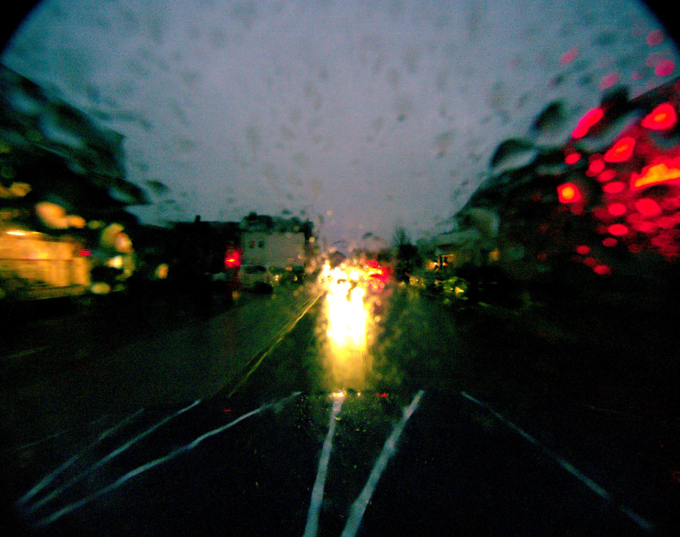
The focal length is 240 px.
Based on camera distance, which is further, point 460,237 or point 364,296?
point 460,237

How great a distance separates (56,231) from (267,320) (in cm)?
1059

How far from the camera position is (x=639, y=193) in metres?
7.59

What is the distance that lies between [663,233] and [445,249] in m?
17.9

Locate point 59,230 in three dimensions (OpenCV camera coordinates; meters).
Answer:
(-12.03, -1.75, 10.18)

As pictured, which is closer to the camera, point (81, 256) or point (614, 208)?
point (614, 208)

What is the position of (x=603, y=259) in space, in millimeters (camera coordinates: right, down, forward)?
(9972, -459, 9078)

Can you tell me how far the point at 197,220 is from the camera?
103ft

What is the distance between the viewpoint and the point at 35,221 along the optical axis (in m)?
9.35

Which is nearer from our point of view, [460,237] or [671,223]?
[671,223]

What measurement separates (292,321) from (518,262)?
16.9 metres

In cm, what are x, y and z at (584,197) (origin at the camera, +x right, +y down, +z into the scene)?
(969, -294, 951)

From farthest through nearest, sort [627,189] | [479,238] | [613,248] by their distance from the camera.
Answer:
[479,238] > [613,248] > [627,189]

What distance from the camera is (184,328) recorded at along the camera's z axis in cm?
649

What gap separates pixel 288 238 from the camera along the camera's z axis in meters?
30.7

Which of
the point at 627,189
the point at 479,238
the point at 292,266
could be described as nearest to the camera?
the point at 627,189

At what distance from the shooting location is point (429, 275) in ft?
56.8

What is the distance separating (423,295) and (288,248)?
2000 cm

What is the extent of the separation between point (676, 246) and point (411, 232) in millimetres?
21056

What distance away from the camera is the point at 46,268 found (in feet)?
37.6

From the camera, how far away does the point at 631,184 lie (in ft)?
26.2

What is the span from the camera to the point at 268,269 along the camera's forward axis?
1523 centimetres

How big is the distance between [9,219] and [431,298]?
723 inches
